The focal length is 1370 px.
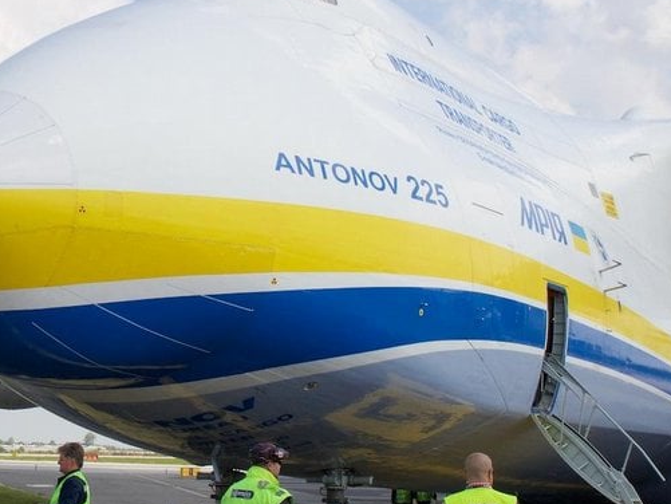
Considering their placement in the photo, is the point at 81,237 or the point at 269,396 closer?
the point at 81,237

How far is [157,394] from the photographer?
10088 mm

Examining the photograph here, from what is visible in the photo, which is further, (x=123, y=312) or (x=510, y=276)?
(x=510, y=276)

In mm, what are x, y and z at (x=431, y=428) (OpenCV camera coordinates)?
(831, 1527, 11998)

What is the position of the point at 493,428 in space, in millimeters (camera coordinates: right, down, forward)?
(1441, 1617, 12752)

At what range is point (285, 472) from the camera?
500 inches

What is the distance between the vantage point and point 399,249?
10.7 meters

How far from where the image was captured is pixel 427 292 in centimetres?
1103

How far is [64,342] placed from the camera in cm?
905

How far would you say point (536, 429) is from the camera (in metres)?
13.3

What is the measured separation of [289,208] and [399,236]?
1259mm

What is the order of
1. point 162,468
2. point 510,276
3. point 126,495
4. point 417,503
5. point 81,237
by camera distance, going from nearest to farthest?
point 81,237
point 510,276
point 417,503
point 126,495
point 162,468

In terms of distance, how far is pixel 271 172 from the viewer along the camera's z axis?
384 inches

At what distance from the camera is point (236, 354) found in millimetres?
9889

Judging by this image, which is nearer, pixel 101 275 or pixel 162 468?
pixel 101 275

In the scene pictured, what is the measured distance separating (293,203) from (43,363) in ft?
6.94

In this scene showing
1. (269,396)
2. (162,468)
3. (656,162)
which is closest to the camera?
(269,396)

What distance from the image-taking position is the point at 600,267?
48.7 feet

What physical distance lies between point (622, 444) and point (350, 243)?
664 centimetres

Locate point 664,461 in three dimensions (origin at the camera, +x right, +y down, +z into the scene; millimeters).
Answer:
(4119, 2639, 17663)

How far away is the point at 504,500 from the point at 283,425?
461 centimetres

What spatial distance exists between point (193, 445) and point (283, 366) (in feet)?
5.73

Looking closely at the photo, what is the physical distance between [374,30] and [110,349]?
482 cm
